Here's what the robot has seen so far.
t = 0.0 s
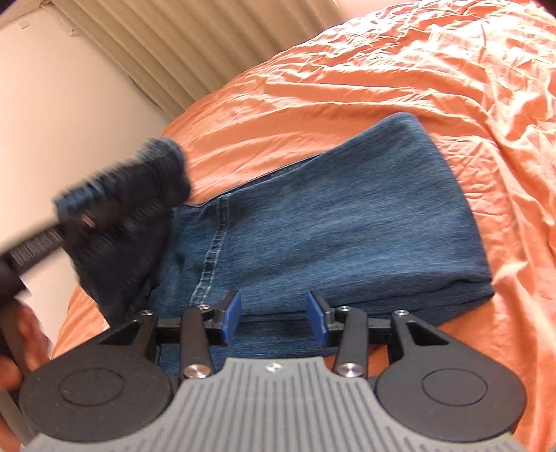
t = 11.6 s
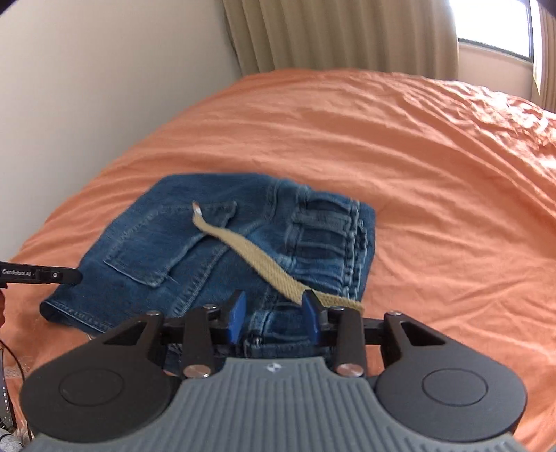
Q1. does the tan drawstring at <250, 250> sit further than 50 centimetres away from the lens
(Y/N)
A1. N.

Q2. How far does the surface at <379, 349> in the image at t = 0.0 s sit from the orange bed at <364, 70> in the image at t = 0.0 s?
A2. Looks like 43.8 centimetres.

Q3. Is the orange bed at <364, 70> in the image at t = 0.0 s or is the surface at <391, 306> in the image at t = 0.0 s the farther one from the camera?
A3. The orange bed at <364, 70> in the image at t = 0.0 s is the farther one.

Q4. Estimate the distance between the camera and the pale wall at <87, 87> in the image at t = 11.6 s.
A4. Looks like 74.3 centimetres.

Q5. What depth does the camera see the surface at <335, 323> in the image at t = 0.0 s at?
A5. I'd estimate 9.3 centimetres.

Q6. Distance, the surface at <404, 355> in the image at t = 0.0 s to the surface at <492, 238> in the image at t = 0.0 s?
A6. Looks like 15.7 centimetres.

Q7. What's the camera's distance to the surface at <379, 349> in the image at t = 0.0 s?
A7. Estimated at 13.7 centimetres.

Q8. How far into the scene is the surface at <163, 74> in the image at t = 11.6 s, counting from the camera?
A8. I'd say 107.7 centimetres.

